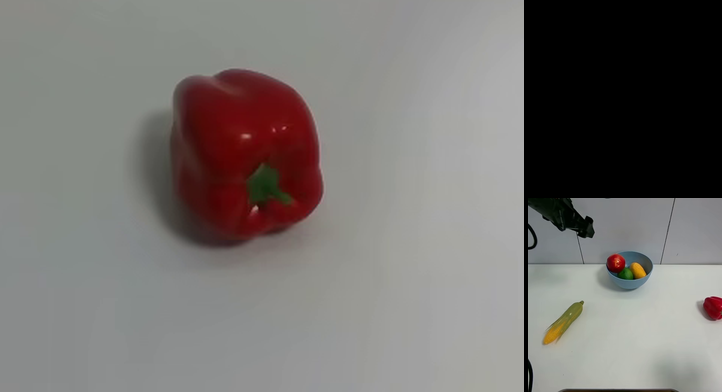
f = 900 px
Let me know the depth of the pepper at pixel (244,176).
a: 28 cm
b: 43 cm
c: 18 cm
d: 12 cm
-> b: 43 cm
Tell me the distance from the camera to the spot at (457,367).
a: 18 cm
b: 28 cm
c: 42 cm
-> c: 42 cm
i need the depth for the spot at (156,181)
a: 205 cm
b: 47 cm
c: 23 cm
d: 99 cm
-> b: 47 cm
What's the distance from my viewpoint to the spot at (156,39)?
a: 54 cm
b: 36 cm
-> a: 54 cm
